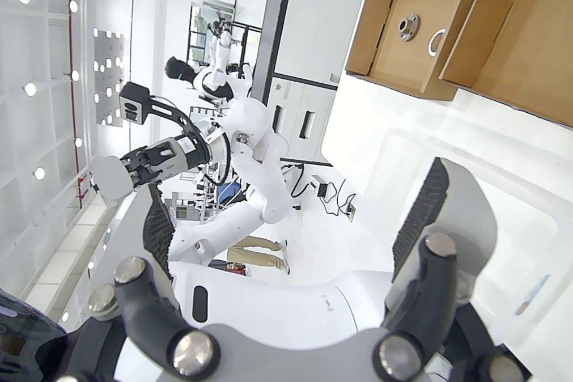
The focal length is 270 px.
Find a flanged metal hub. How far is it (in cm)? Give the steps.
Pixel: (408, 26)
Edges: (402, 39), (414, 14)
Apparent span = sqrt((414 - 402)**2 + (39 - 14)**2) = 28 px
Physical span ~ 5.6 cm
Distance = focal length * physical span / apparent span = 270 * 5.6 / 28 = 54.0 cm
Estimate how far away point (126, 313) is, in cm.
6.5
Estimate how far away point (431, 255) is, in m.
0.072
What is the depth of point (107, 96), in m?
5.230
